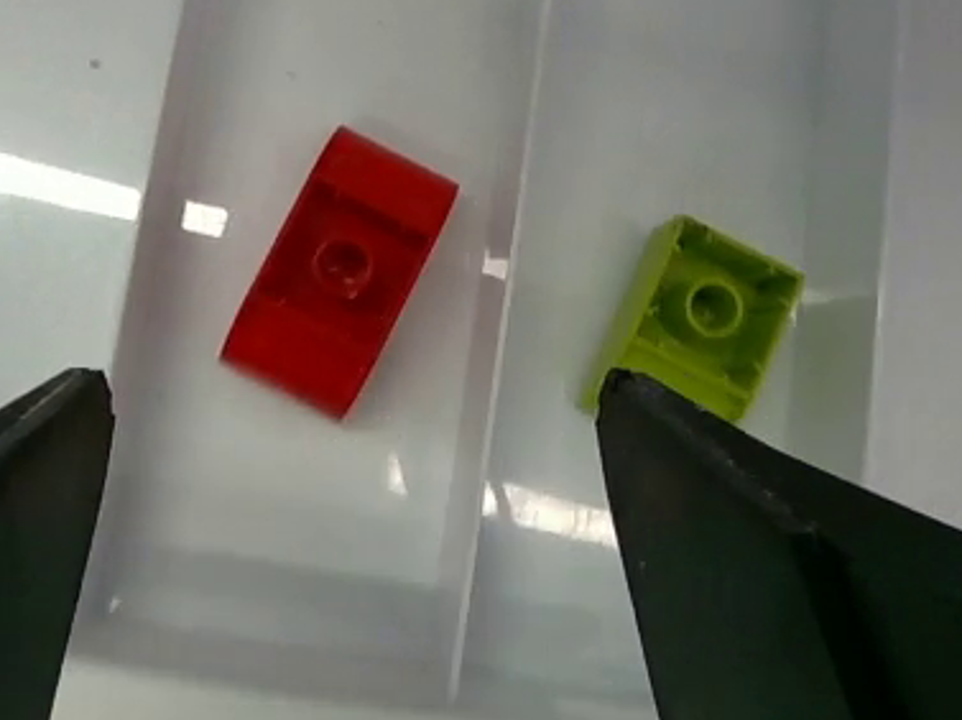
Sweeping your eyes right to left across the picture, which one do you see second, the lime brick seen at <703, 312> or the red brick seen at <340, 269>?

the red brick

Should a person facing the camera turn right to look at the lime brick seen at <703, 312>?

no

